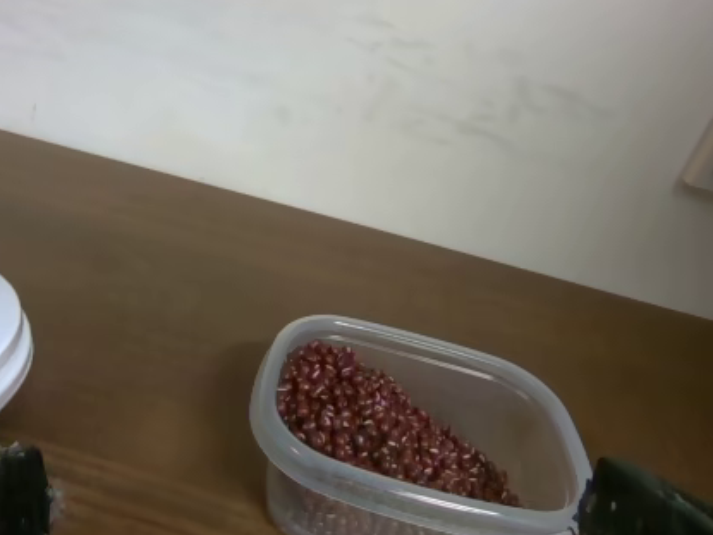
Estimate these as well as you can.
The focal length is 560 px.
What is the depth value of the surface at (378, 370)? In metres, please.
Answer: 0.313 m
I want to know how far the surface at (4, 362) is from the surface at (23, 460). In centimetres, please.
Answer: 23.7 cm
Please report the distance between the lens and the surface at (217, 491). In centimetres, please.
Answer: 28.4 cm
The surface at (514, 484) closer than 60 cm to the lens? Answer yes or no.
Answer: yes
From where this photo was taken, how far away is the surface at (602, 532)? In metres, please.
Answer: 0.091 m
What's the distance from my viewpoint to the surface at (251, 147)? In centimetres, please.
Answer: 60.0 cm
